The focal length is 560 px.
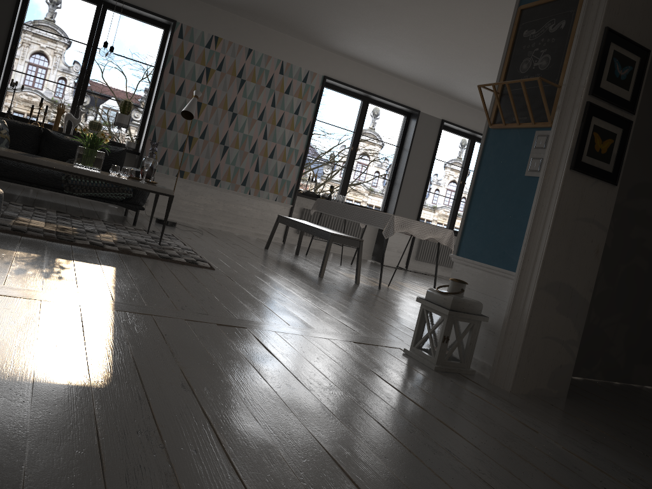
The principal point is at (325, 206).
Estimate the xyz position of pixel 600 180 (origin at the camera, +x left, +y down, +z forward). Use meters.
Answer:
(-1.45, -0.13, 2.97)

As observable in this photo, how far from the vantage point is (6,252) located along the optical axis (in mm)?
3188

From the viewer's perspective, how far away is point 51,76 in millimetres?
34358

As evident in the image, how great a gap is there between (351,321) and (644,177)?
2.19m

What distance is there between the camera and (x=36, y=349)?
6.08 feet

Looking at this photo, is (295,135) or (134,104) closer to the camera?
(295,135)

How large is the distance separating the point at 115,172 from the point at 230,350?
3.28m

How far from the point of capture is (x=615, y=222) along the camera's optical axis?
3.72m

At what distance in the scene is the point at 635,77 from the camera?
3.00 metres

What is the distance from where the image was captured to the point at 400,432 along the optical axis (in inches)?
76.0

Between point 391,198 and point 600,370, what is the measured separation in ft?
19.1

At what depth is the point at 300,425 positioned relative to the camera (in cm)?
178

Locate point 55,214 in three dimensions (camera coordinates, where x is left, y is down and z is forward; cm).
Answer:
(251, 8, 521)

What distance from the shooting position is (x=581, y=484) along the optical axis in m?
1.87

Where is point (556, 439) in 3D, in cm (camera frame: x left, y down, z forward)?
(-93, 94, 227)

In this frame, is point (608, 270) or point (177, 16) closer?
point (608, 270)

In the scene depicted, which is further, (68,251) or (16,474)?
(68,251)

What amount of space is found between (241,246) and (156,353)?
14.8ft

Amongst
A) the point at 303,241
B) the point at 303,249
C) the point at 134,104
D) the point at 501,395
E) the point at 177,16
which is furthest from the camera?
the point at 134,104

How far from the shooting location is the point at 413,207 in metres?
9.52

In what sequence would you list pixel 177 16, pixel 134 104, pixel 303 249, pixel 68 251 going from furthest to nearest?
pixel 134 104
pixel 303 249
pixel 177 16
pixel 68 251

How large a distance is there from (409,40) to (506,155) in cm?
424

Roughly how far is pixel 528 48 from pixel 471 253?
126 cm
